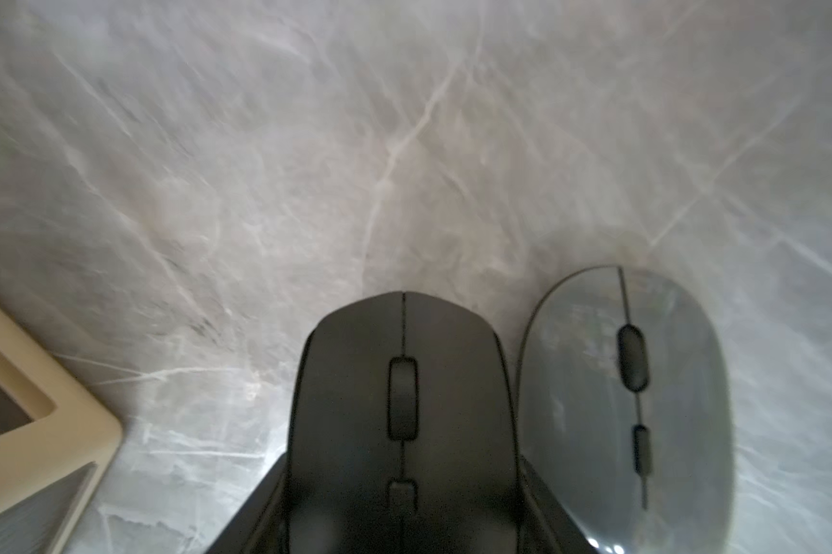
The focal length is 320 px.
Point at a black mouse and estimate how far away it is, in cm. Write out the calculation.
Position in the image: (402, 487)
Edges: (289, 434), (515, 434)
Apparent size = 515 - 289 = 226 px
Actual size: about 5.4 cm
Depth = focal length * actual size / apparent size = 320 * 5.4 / 226 = 7.6 cm
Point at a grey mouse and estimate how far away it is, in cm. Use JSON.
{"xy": [626, 437], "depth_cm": 9.2}
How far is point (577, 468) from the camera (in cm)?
9.6
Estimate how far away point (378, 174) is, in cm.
12.9
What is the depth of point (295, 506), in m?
0.074
